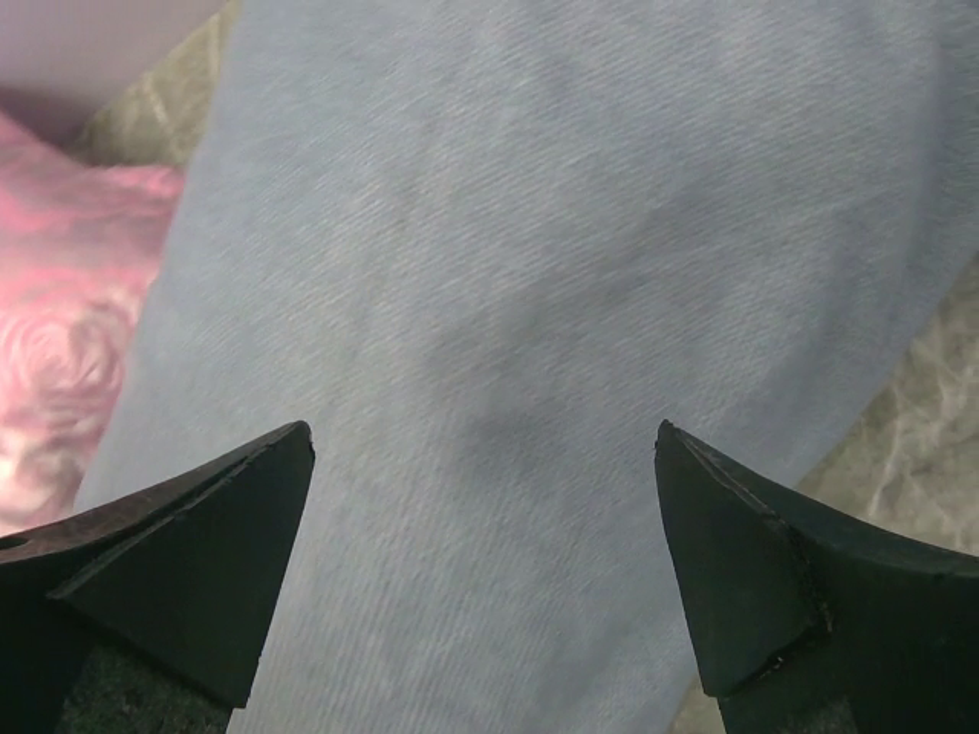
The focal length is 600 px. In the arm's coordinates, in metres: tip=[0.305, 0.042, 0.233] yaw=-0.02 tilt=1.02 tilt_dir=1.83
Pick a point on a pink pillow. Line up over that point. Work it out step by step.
Pink pillow: pixel (83, 230)
Spot straight below the gripper: (545, 432)
Error right in the image ≈ -0.371 m
Error up in the image ≈ 0.136 m
Image right, in the arm's axes = (cos(yaw), sin(yaw)) = (cos(-0.02), sin(-0.02)) = (1.000, -0.020)
Image up, in the arm's axes = (-sin(yaw), cos(yaw)) = (0.020, 1.000)
Move = error right × image right + error up × image up = -0.371 × (1.000, -0.020) + 0.136 × (0.020, 1.000) = (-0.368, 0.143) m
New position = tip + move = (0.305, 0.042) + (-0.368, 0.143) = (-0.063, 0.185) m
Distance to move = √((-0.368)² + 0.143²) = 0.395 m
Already lined up (within 0.02 m)? 0.395 ≥ 0.02, so no
